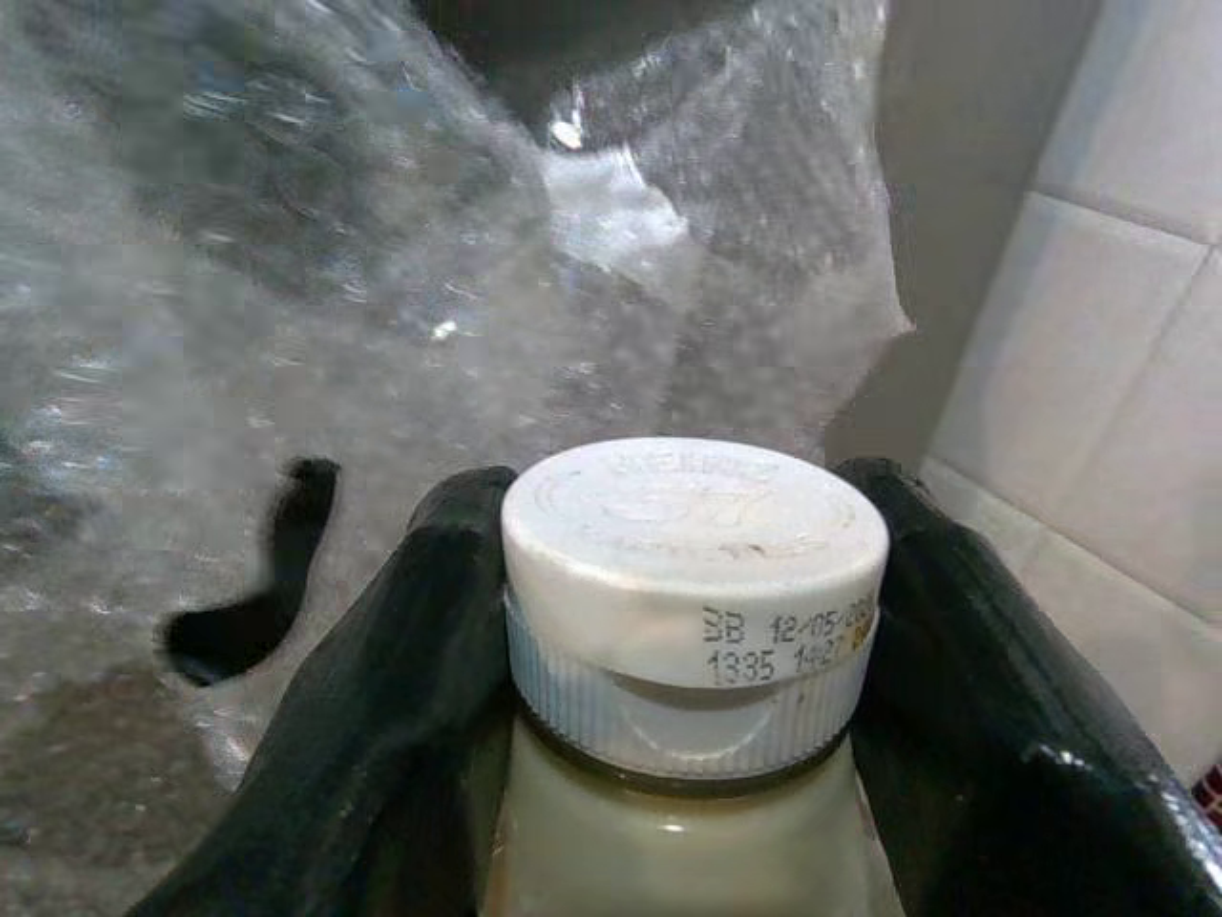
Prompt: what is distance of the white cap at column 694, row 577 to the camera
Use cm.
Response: Estimated at 6.0 centimetres.

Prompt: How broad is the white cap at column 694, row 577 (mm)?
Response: Close to 32 millimetres.

